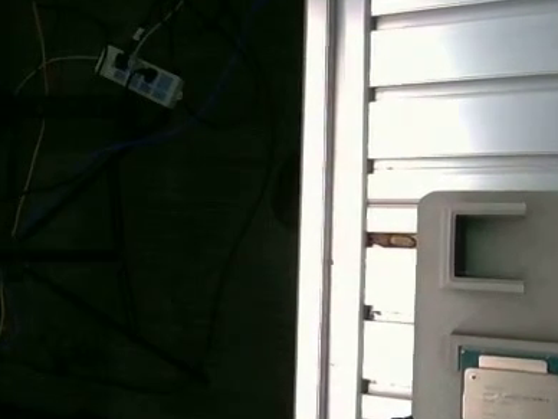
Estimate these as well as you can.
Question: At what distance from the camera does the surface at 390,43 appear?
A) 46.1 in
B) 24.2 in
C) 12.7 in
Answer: C

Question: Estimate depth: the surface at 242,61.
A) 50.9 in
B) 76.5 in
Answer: A

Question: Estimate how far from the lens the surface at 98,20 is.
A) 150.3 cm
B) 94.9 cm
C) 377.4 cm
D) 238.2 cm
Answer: A

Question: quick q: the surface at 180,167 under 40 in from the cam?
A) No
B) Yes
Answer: A

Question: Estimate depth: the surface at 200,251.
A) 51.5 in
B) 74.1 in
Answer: A

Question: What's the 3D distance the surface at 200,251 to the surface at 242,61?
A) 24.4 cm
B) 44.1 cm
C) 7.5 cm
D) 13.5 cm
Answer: B

